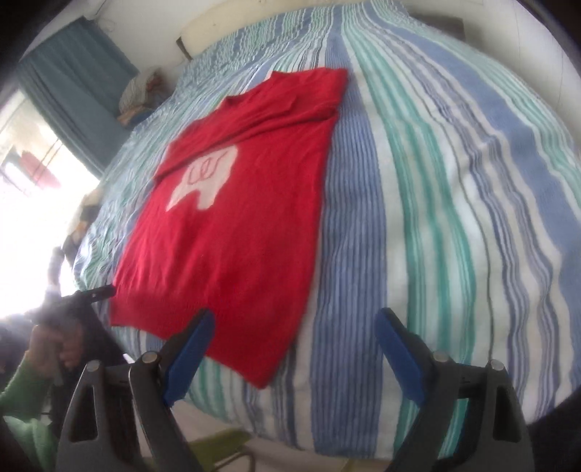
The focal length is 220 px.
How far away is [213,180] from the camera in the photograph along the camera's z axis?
10.29 inches

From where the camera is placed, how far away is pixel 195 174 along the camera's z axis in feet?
0.96

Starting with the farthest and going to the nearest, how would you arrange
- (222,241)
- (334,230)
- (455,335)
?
(222,241) → (334,230) → (455,335)

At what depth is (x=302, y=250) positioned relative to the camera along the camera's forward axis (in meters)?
0.17

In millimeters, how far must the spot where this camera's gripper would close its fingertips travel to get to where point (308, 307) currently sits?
25

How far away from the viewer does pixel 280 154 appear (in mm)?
230

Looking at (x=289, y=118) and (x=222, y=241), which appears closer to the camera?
(x=222, y=241)

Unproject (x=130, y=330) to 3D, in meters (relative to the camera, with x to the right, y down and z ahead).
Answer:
(-0.207, 0.106, 0.214)

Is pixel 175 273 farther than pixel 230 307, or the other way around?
pixel 175 273

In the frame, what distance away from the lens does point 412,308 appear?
0.405 ft

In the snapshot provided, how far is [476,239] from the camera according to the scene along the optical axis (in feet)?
0.39

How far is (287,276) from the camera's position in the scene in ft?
0.54

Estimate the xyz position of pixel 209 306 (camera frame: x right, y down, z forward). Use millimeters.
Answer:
(-74, 51, 181)

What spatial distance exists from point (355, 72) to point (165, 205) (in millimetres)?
371

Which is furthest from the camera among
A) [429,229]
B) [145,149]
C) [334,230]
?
[145,149]

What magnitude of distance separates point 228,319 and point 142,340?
0.451 ft

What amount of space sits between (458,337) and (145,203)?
472 mm

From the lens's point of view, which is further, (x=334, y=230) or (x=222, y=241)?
(x=222, y=241)

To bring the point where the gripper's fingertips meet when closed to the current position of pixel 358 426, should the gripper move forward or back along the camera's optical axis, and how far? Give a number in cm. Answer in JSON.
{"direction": "back", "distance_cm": 2.7}

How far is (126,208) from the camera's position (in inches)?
15.64

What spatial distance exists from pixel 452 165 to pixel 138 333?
0.37 m

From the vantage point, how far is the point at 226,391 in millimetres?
148

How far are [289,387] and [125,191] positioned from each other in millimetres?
613

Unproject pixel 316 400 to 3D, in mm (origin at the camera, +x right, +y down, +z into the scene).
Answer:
(14, 100, 121)

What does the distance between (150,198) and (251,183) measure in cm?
25.2

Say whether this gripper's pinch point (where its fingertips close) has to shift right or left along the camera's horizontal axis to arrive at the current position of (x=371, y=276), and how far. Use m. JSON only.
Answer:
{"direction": "right", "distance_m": 0.051}

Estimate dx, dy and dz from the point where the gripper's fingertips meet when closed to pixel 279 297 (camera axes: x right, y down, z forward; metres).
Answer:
(-0.012, 0.000, 0.031)
